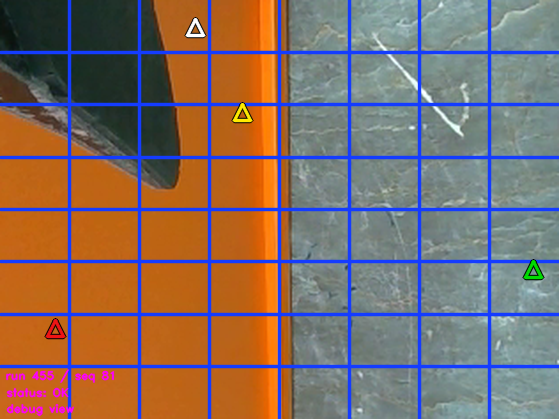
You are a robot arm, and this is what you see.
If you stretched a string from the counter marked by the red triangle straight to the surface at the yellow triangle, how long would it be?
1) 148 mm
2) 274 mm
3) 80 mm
1
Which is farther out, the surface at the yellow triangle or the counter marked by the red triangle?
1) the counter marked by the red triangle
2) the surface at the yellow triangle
2
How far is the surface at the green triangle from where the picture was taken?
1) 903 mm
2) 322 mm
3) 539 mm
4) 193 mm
2
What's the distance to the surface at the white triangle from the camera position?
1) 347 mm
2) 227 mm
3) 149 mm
1
